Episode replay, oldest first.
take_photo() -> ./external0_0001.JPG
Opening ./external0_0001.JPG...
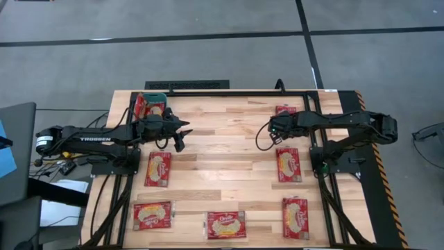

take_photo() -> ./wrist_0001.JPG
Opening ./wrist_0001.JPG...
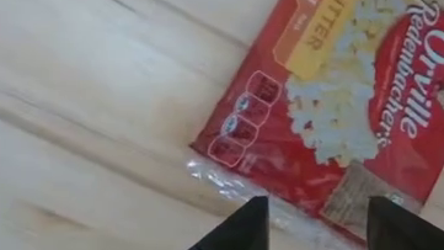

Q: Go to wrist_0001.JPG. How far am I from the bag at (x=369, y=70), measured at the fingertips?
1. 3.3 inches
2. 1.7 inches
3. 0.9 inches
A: 1
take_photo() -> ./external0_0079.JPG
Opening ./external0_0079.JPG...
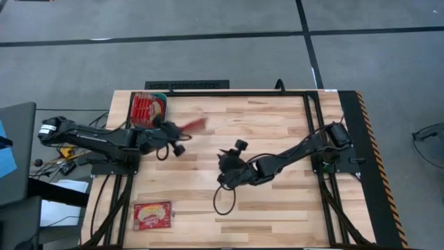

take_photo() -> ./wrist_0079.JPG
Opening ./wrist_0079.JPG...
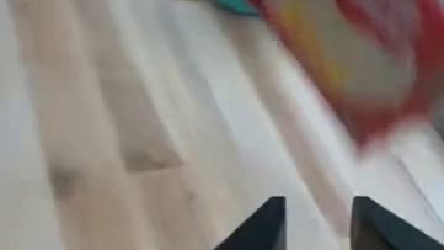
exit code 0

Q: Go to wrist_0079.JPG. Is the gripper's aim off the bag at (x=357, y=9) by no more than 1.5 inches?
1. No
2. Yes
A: 1
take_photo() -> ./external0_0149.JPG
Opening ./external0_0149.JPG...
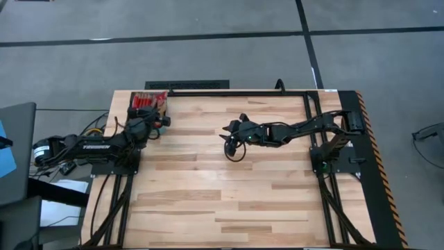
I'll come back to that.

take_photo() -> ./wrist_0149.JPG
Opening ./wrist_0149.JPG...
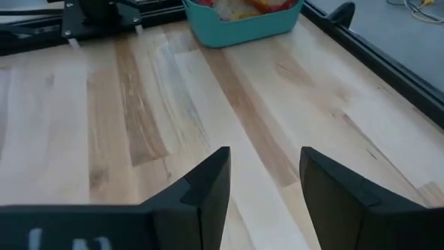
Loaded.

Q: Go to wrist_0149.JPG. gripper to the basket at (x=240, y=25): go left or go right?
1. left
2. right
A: 1
